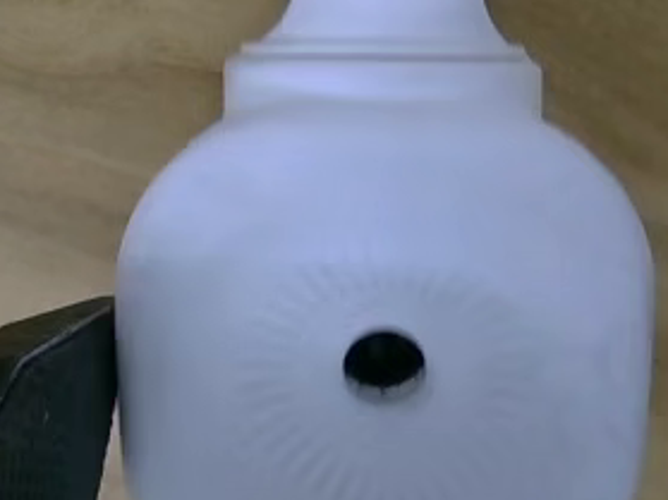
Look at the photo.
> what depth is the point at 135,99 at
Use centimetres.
The camera is 12.7 cm from the point at 135,99.
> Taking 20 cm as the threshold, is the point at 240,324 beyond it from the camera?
no
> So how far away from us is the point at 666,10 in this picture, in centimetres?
It's roughly 12.3 cm from the lens.
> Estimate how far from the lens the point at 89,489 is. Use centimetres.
The depth is 9.4 cm.
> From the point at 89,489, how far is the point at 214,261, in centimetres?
2.7 cm
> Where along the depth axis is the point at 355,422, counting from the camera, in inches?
That's 3.5 in.
